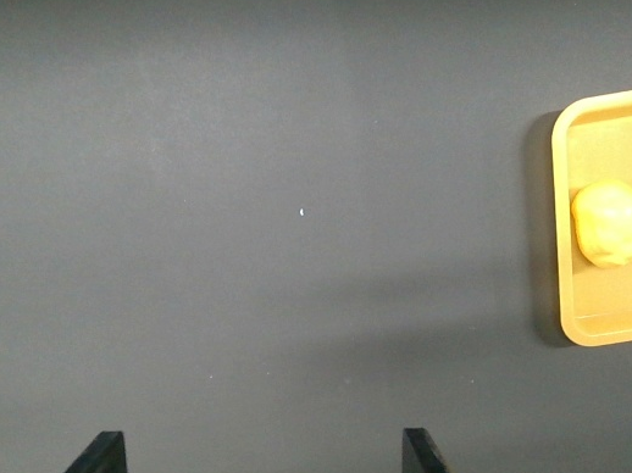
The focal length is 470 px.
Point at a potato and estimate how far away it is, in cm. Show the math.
Pixel: (609, 224)
Edges: (605, 181), (617, 265)
Span in pixels = √((617 - 605)² + (265 - 181)²) = 85 px
Physical span ≈ 8.9 cm
Depth = focal length × physical span / span in pixels = 470 × 8.9 / 85 = 49.2 cm
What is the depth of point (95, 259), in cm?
52.8
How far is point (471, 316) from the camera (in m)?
0.543
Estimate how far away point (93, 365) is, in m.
0.553
